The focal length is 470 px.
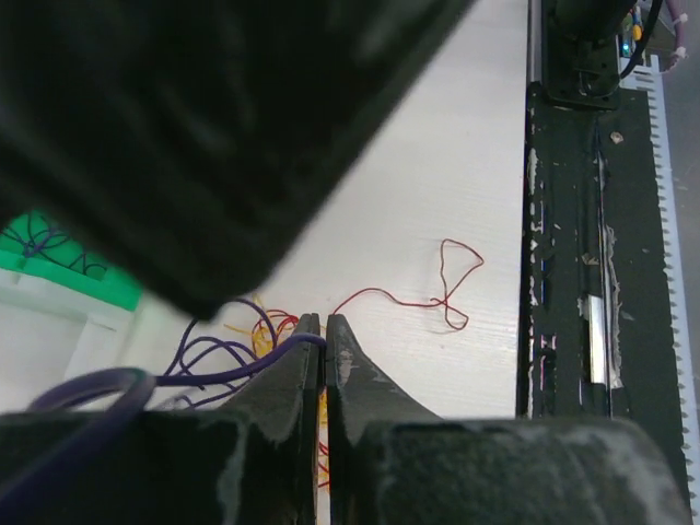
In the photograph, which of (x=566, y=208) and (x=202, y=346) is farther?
(x=566, y=208)

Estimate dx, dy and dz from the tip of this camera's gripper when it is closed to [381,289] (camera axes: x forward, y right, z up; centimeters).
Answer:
(22.8, 3.2, -0.2)

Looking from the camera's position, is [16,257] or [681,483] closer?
[16,257]

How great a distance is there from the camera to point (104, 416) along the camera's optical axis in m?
0.033

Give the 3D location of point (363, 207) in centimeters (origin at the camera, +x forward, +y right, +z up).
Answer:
(40.2, 1.1, 4.7)

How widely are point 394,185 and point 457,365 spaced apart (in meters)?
0.159

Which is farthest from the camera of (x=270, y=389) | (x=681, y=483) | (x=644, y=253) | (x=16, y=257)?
(x=644, y=253)

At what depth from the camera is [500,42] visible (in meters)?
0.477

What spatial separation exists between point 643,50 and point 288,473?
571 mm

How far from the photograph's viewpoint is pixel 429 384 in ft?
1.168

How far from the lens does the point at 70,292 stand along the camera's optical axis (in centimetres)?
29.5

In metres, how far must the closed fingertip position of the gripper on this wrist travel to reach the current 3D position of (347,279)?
0.230

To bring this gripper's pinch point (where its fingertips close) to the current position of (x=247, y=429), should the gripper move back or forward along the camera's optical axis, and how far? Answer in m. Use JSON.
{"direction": "back", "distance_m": 0.113}

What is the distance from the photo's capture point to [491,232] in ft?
1.324

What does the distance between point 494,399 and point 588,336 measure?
9.4 centimetres

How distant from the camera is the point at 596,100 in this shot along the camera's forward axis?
17.76 inches

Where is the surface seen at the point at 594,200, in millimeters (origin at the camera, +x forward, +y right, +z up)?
(420, 213, 54)

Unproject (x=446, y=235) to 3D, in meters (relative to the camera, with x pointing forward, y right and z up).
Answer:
(0.399, 0.080, 0.022)

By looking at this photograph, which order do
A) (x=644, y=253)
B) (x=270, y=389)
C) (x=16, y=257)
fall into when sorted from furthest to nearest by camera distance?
(x=644, y=253) → (x=16, y=257) → (x=270, y=389)

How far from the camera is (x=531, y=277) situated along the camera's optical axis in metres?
0.393

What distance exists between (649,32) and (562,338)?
278 mm

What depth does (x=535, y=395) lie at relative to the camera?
0.359 m

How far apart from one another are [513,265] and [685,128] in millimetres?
230

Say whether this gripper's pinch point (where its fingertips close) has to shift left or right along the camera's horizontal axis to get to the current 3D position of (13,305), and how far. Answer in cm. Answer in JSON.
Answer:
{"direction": "left", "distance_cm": 25.1}

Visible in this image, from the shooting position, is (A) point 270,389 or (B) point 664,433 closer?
(A) point 270,389

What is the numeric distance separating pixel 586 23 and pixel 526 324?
0.294m

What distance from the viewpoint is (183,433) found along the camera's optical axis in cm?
3.2
